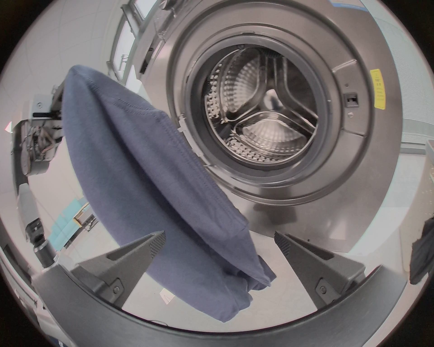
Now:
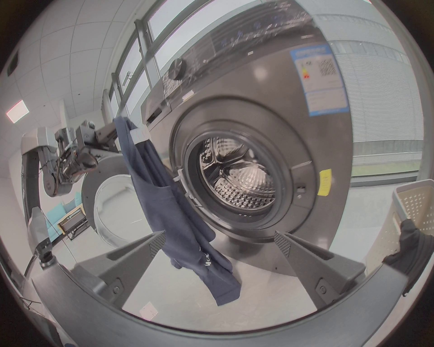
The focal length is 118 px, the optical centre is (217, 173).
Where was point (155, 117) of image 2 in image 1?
[148, 62]
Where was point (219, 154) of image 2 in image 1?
[228, 109]
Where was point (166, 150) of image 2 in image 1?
[164, 97]
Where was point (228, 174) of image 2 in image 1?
[241, 133]
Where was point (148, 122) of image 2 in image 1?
[141, 73]
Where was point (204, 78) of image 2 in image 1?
out of view
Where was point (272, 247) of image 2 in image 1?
[310, 208]
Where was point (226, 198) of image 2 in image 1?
[244, 156]
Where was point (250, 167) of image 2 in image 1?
[267, 120]
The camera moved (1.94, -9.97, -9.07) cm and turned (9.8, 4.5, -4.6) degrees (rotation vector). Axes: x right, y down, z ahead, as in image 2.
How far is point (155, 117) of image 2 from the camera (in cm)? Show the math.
Match in image 1: (148, 62)
Lens distortion: too large to triangulate
Estimated depth ≈ 36.0 cm
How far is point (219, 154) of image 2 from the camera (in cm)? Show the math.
Match in image 1: (228, 109)
Lens distortion: too large to triangulate
Estimated depth ≈ 67.4 cm
